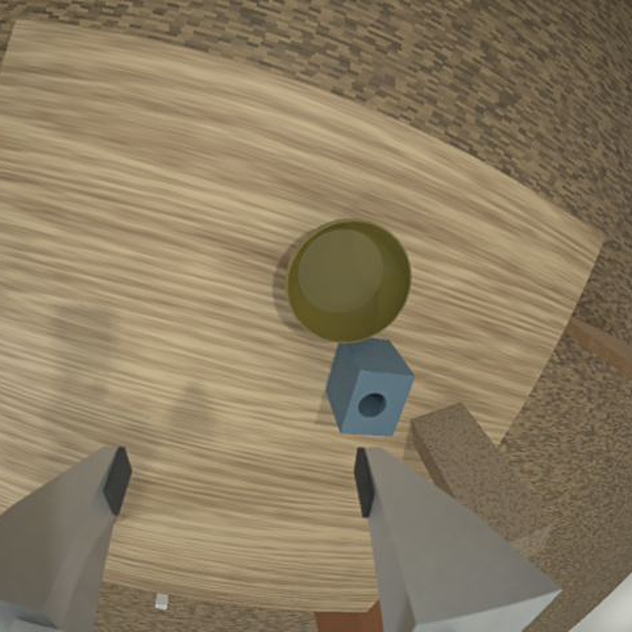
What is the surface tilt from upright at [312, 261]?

90°

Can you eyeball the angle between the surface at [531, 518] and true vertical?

0°

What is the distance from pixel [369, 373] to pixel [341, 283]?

9.4 centimetres

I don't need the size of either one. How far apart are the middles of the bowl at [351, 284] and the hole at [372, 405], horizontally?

11.1 centimetres

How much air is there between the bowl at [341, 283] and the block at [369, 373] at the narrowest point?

1.1 centimetres

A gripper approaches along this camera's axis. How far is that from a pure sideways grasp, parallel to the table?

65°

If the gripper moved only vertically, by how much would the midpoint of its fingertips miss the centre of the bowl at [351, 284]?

10.7 centimetres

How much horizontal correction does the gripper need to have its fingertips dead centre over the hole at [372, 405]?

19.0 centimetres

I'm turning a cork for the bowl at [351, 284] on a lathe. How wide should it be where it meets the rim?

11.4 centimetres

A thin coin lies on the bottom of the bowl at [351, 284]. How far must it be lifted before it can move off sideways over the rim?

3.6 centimetres

